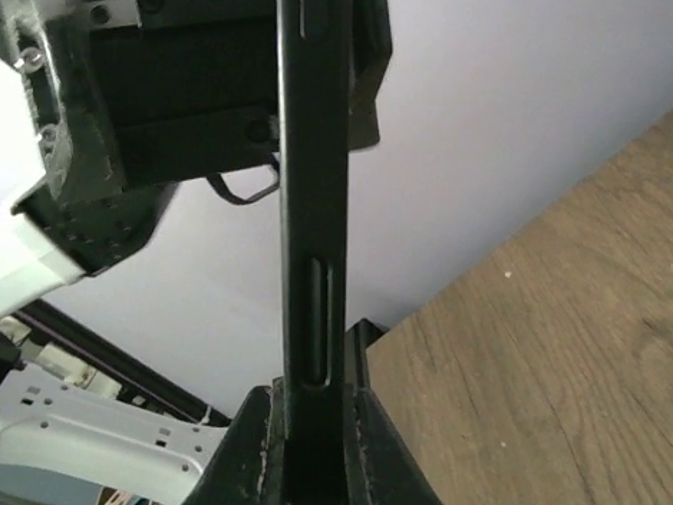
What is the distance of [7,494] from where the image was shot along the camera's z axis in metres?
2.763

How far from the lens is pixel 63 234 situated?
289mm

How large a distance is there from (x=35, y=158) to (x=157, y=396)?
37.8 cm

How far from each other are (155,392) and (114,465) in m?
0.402

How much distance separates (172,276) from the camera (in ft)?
2.399

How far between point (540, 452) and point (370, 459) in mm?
426

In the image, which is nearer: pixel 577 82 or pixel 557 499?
pixel 557 499

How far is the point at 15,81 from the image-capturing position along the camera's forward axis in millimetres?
576

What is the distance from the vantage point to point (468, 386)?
54.8cm

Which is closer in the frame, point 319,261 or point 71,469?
point 319,261

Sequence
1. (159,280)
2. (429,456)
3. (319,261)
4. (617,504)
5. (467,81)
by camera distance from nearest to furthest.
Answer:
1. (319,261)
2. (617,504)
3. (429,456)
4. (467,81)
5. (159,280)

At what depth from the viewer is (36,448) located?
1.343ft

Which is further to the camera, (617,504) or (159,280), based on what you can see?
(159,280)

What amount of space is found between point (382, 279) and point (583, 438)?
356 mm

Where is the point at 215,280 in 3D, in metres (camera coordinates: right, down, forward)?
(-0.159, 0.036, 0.737)

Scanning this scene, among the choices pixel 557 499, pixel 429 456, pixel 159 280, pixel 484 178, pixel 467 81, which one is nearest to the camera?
pixel 557 499

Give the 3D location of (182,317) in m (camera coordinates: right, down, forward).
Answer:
(-0.211, 0.089, 0.769)

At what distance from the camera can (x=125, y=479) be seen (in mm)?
433

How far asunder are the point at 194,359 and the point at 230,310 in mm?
107

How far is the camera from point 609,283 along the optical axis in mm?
495

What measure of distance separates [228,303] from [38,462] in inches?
14.21

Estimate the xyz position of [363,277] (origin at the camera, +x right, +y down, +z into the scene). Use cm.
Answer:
(3.5, 3.2, 74.3)

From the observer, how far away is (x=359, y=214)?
69.5 cm
